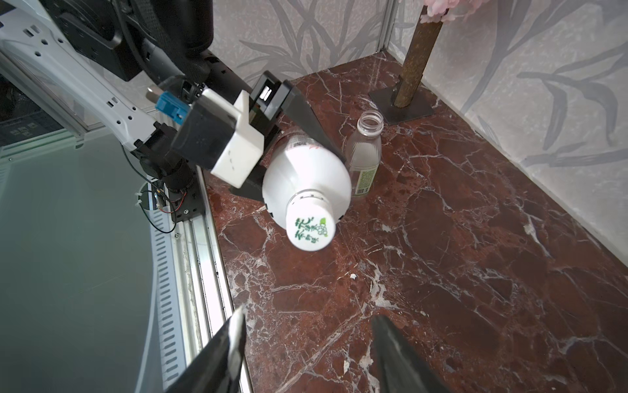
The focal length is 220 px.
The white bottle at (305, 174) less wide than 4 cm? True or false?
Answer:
False.
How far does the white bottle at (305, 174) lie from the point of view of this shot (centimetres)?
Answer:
About 16.0 cm.
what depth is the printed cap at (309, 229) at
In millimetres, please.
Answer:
130 mm from the camera.
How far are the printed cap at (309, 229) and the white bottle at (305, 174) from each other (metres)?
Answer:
Roughly 0.045 m.
